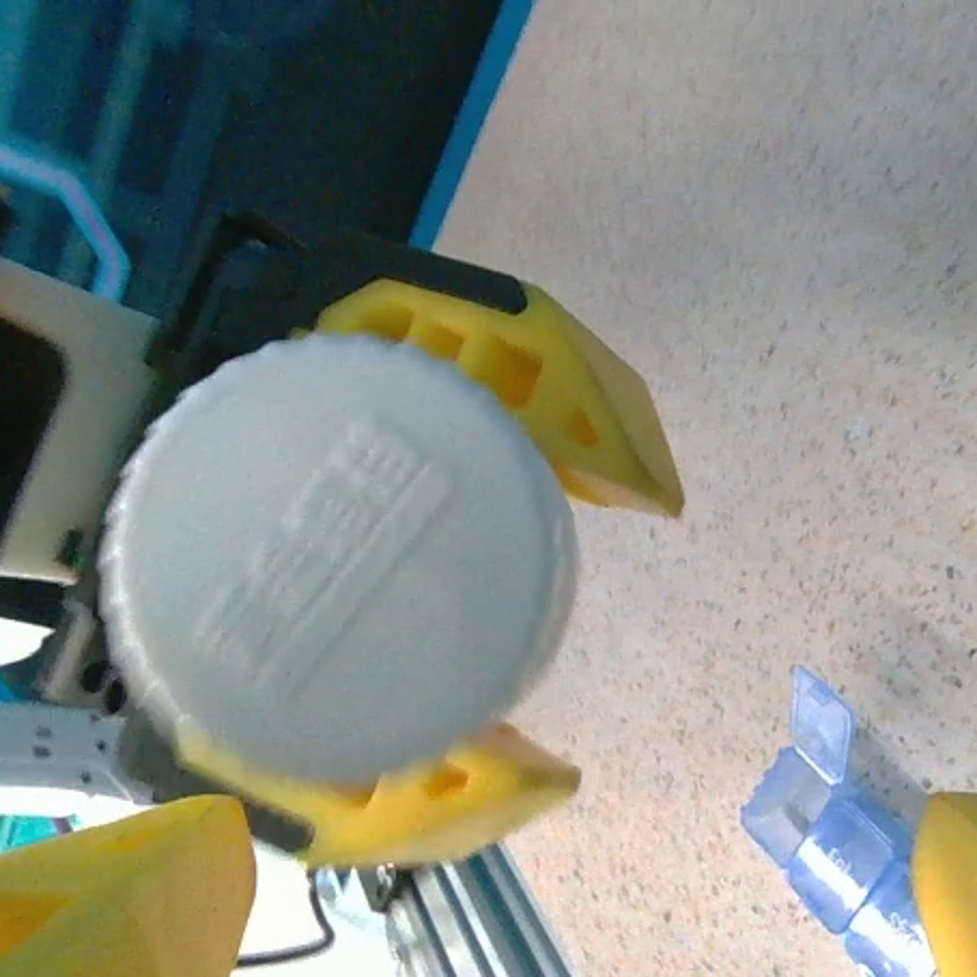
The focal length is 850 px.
Prompt: side-to-side offset of the white cap at column 338, row 547 from fingertips
Response: To be in line with the white cap at column 338, row 547, the fingertips should slide 2.1 cm left.

Prompt: Seen from my wrist camera, is the white cap at column 338, row 547 above or below my line, and how far?
Response: According to the wrist camera, the white cap at column 338, row 547 sits relative to the claw's center line at 3.8 cm up.

